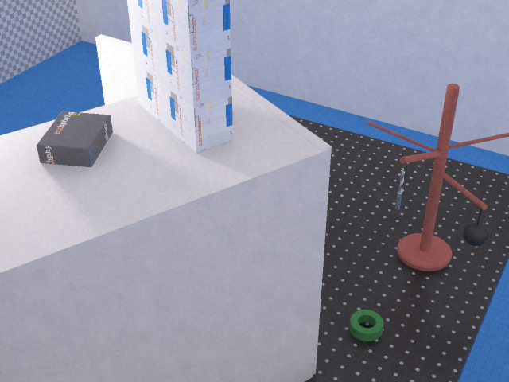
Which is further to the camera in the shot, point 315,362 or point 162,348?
point 315,362

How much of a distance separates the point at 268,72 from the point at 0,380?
301.4 centimetres

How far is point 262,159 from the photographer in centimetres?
91.4

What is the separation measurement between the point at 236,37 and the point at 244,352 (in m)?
2.824

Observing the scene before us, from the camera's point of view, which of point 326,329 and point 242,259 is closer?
point 242,259

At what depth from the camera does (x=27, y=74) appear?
391.9cm

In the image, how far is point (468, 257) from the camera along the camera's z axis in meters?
1.434

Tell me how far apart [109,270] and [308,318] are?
1.259ft

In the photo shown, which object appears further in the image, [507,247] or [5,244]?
[507,247]

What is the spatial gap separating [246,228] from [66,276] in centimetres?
23.9

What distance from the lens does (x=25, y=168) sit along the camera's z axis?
900 millimetres

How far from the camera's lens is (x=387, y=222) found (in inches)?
60.07

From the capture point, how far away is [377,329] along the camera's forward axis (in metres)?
1.252

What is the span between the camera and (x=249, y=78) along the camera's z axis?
12.394 ft

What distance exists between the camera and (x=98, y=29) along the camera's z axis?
13.656ft

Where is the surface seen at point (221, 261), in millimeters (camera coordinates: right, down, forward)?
(-42, 90, 924)

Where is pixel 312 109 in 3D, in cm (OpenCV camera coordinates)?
(28.8, -40.7, 359.6)

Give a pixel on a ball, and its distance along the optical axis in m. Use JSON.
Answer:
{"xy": [475, 234], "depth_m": 1.230}
